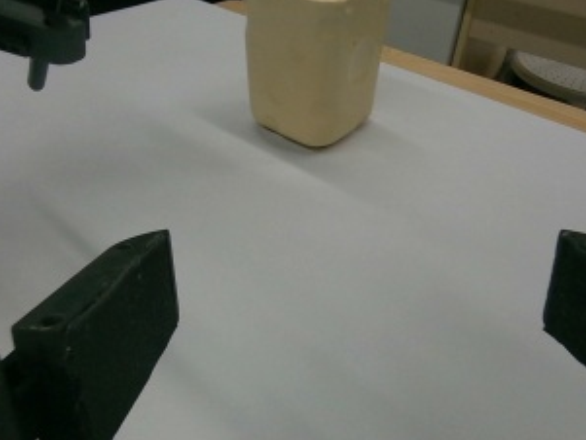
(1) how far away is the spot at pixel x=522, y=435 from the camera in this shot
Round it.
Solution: Roughly 0.17 m
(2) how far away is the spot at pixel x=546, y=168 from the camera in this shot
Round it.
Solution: Roughly 0.31 m
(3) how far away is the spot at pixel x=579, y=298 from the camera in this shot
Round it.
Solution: Roughly 0.08 m
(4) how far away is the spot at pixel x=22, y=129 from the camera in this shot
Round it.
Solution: Roughly 0.34 m
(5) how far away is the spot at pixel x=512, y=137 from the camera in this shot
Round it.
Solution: Roughly 0.34 m
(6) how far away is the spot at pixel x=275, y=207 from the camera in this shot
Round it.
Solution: Roughly 0.28 m
